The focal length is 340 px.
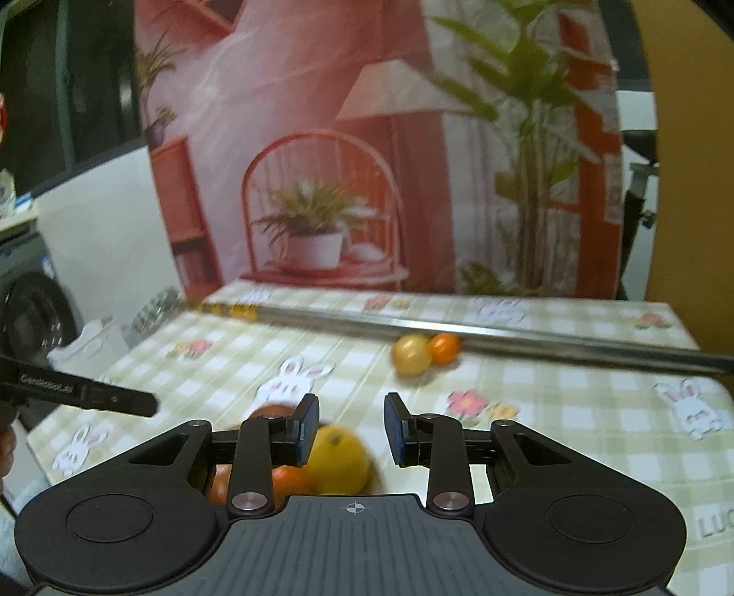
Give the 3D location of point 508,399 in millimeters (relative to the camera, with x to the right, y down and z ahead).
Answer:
(156, 79, 313)

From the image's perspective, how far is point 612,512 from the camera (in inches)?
1.64

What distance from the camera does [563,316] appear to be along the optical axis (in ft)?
1.412

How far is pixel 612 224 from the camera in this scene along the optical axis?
1.762 ft

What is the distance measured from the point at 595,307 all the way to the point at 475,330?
24.0cm

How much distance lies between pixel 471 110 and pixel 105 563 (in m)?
0.728

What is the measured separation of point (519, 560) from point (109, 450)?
43.4 centimetres

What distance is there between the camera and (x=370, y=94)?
588mm

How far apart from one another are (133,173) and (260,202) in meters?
0.817

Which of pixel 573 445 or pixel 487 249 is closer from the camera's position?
pixel 573 445

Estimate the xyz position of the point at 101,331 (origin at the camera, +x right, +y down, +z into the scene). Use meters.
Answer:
(-0.961, 0.041, 1.057)

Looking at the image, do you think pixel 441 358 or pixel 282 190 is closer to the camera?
pixel 441 358

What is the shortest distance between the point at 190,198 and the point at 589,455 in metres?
1.008

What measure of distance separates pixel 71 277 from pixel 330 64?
1.419 meters

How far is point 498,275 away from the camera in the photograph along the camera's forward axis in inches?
27.20

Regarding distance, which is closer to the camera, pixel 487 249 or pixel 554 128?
pixel 554 128

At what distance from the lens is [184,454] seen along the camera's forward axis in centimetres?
7.0

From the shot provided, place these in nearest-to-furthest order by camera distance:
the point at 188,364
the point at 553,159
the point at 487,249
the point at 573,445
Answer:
1. the point at 573,445
2. the point at 188,364
3. the point at 553,159
4. the point at 487,249

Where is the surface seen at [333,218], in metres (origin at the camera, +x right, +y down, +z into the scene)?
(-0.043, -0.232, 0.756)

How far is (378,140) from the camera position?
2.087ft

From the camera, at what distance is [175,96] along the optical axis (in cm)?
69.7

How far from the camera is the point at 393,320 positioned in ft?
1.459

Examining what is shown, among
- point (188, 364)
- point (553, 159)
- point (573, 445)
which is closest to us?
point (573, 445)
